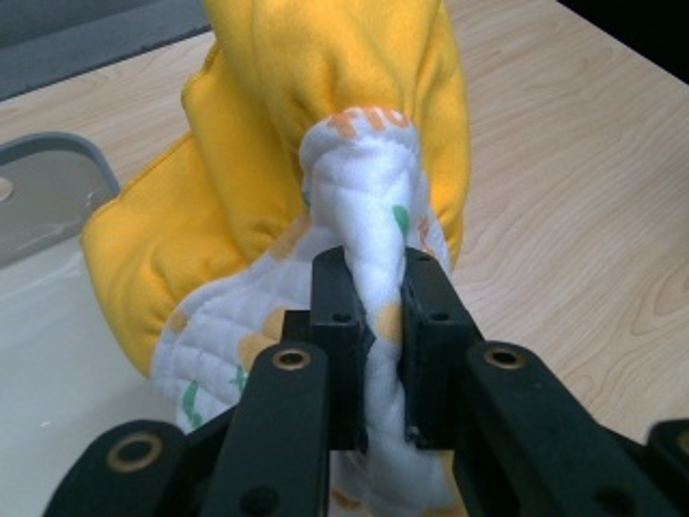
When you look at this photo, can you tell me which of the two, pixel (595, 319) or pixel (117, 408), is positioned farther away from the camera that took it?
Pixel (595, 319)
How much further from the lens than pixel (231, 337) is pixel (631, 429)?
About 0.173 m
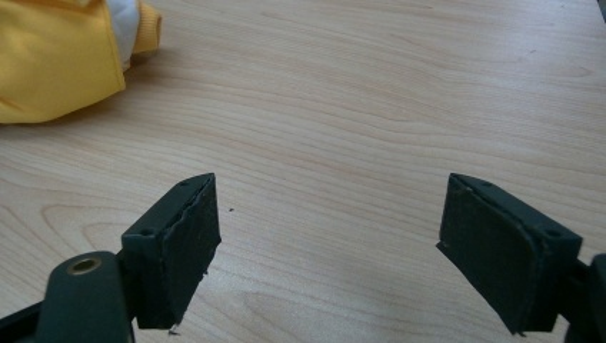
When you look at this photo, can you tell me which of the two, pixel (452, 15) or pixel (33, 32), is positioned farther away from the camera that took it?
Pixel (452, 15)
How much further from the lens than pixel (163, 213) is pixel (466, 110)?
About 0.127 m
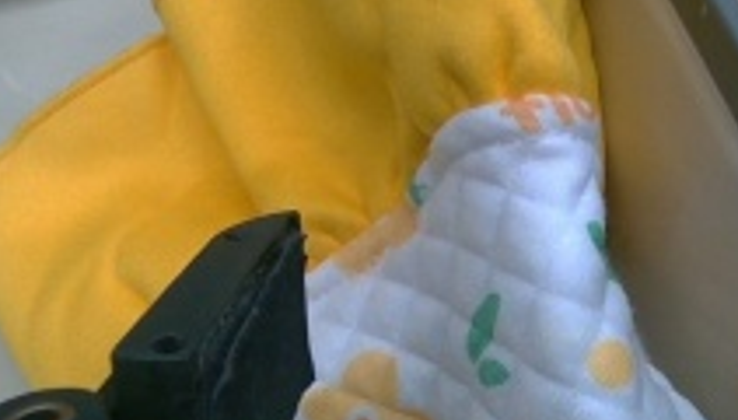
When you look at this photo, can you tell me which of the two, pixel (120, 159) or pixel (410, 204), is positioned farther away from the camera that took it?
Pixel (120, 159)
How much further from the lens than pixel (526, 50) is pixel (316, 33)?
About 0.044 m
